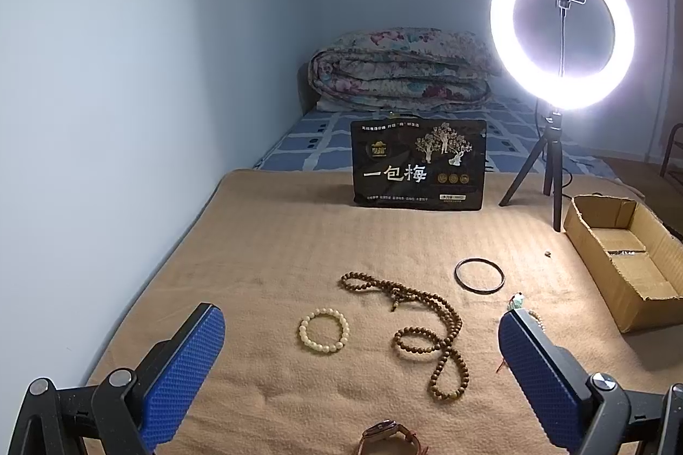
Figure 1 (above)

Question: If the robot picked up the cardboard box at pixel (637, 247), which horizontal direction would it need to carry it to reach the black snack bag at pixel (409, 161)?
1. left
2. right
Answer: 1

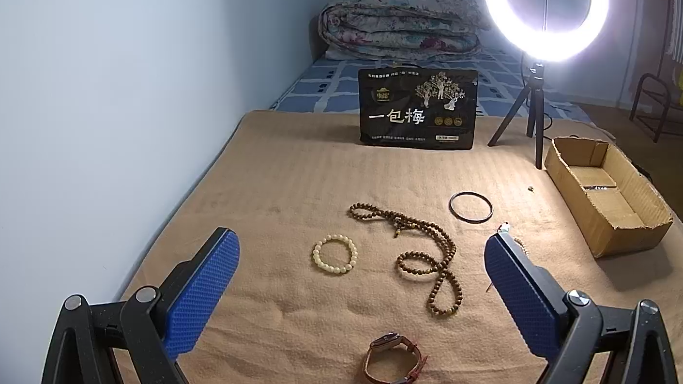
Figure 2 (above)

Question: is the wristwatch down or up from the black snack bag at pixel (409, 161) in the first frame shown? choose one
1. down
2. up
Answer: 1

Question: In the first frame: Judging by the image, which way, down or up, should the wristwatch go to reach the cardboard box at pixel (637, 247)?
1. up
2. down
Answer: 1

